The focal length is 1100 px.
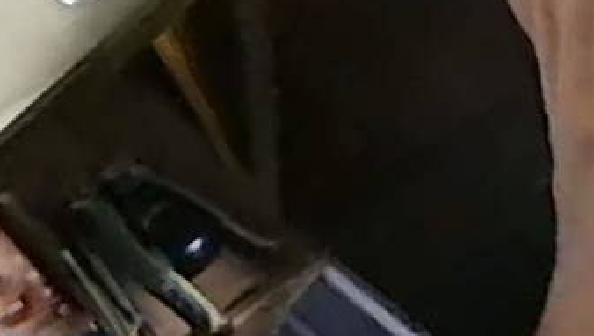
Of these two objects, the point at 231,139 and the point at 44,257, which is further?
the point at 231,139

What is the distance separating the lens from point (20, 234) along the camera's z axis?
656 mm

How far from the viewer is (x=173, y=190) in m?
0.690

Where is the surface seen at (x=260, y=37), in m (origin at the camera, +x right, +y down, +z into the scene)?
(-0.024, -0.086, 0.735)

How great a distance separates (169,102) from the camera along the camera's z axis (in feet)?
2.531

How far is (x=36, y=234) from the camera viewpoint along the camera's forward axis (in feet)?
2.197

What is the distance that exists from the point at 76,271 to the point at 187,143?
146mm

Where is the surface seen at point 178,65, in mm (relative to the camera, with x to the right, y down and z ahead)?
(-81, -70, 763)

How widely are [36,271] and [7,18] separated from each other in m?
0.187

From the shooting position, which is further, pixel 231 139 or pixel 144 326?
pixel 231 139

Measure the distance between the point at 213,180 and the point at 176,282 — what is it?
5.26 inches

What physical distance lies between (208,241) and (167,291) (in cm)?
4.0

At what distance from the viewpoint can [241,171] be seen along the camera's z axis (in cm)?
77.2

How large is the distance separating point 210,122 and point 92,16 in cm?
27.2

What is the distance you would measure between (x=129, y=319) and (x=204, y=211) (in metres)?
0.085

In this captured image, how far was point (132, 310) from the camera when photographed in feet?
2.155

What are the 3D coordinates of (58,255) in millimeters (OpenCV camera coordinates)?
(-143, 53, 665)

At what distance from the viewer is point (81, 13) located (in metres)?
0.505

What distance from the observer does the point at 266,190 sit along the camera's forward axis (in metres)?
0.770

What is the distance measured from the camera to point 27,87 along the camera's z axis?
48.7 cm
